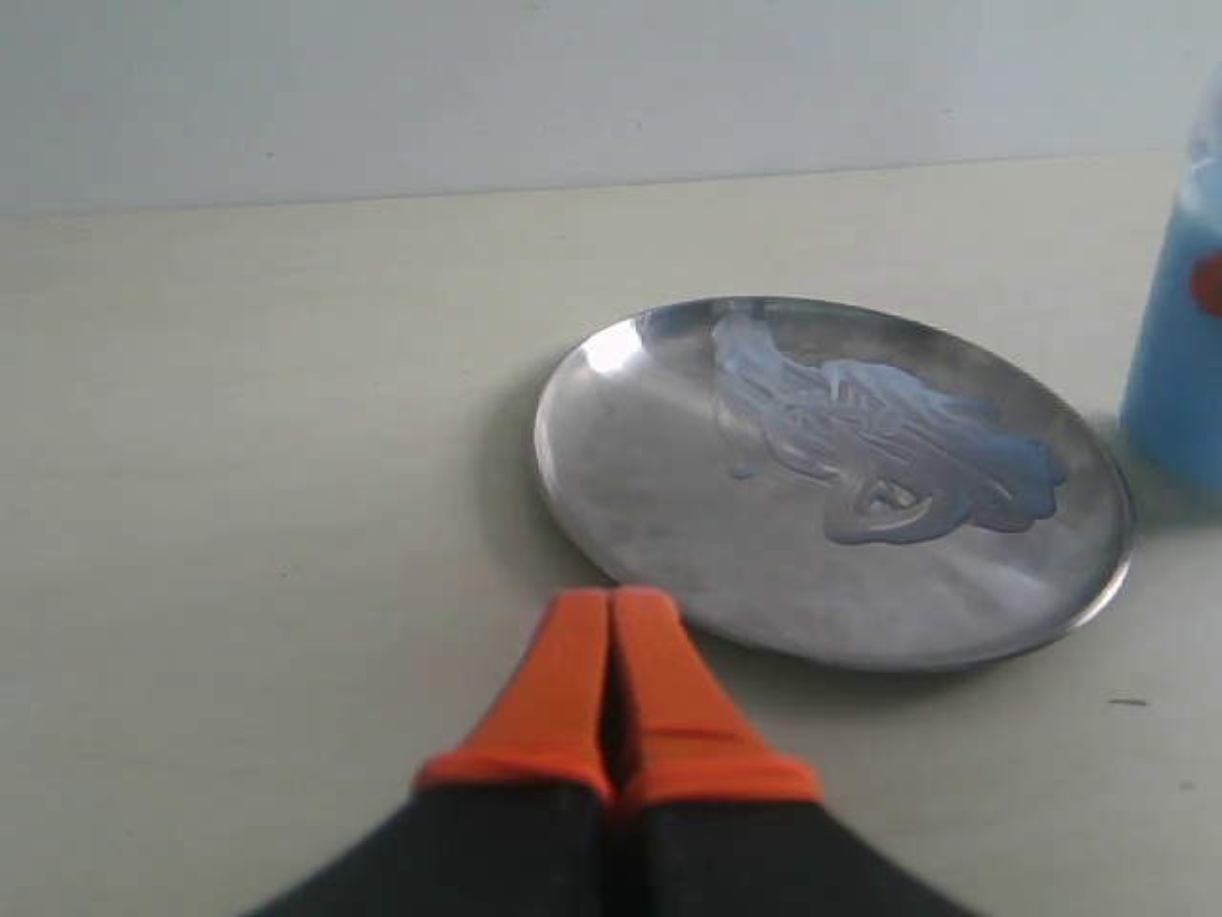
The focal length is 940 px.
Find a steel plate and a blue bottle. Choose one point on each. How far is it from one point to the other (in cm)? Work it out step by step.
Steel plate: pixel (650, 497), depth ≈ 39.3 cm
Blue bottle: pixel (1182, 325), depth ≈ 38.4 cm
Offset in the image plane ≈ 22.6 cm
Depth offset = 39.3 - 38.4 = 0.9 cm
Total distance = sqrt(offset in the image plane^2 + depth offset^2) = sqrt(22.6^2 + 0.9^2) = 22.6 cm
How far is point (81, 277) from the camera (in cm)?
53.5
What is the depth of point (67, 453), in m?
0.408
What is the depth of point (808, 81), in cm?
68.0
